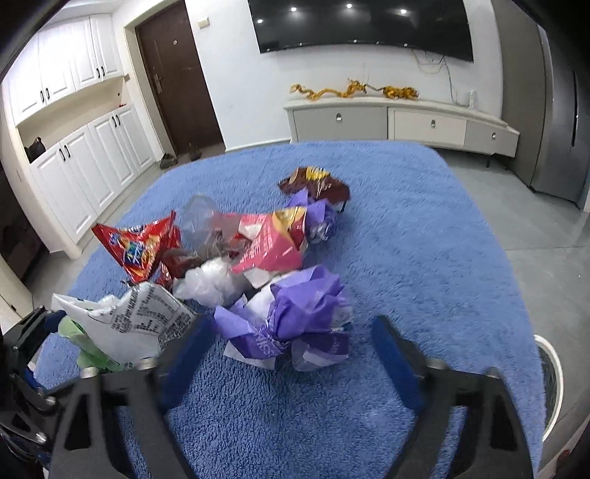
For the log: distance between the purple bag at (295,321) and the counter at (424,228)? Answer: 162 millimetres.
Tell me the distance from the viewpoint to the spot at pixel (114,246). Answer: 144 millimetres.
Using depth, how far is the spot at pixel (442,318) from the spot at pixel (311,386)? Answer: 99 millimetres.
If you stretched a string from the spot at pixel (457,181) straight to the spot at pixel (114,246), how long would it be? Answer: 392 millimetres.
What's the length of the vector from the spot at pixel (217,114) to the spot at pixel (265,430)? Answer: 1941 millimetres.
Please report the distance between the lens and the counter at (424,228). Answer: 188 millimetres.
